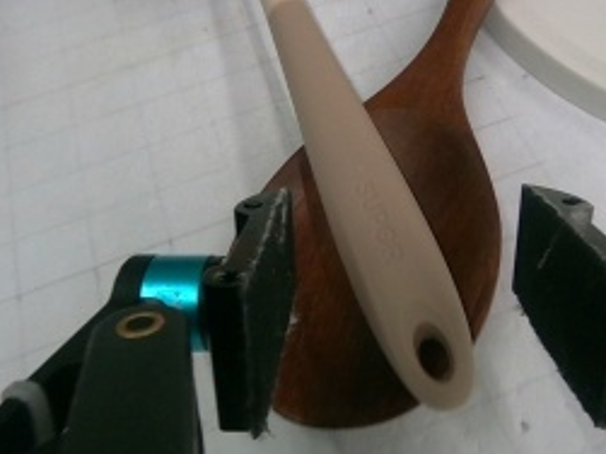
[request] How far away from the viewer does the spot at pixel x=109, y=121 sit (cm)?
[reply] 19 centimetres
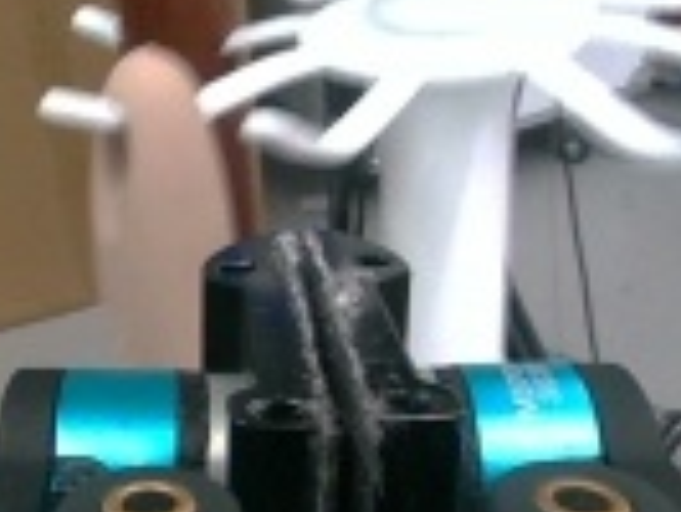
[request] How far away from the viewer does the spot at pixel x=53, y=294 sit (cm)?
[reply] 202 centimetres
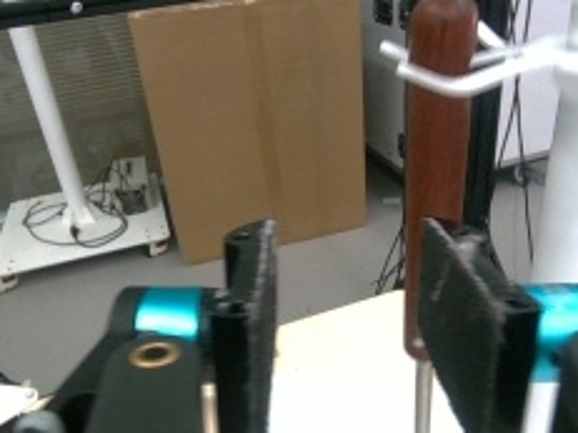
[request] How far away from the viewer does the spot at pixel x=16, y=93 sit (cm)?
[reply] 233 centimetres
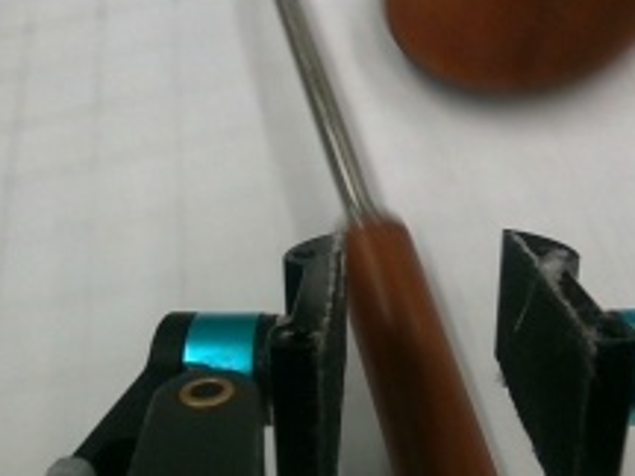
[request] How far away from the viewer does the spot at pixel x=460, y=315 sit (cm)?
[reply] 14 centimetres
